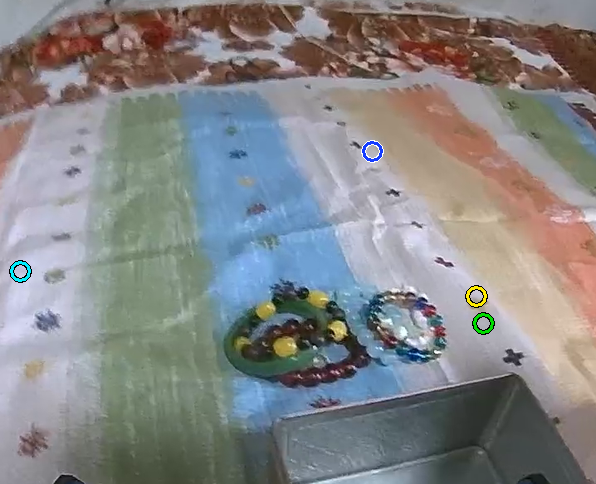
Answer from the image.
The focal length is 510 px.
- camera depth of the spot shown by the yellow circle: 40cm
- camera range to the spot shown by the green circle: 38cm
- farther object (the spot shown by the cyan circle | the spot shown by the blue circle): The spot shown by the blue circle
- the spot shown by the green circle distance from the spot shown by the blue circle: 29cm
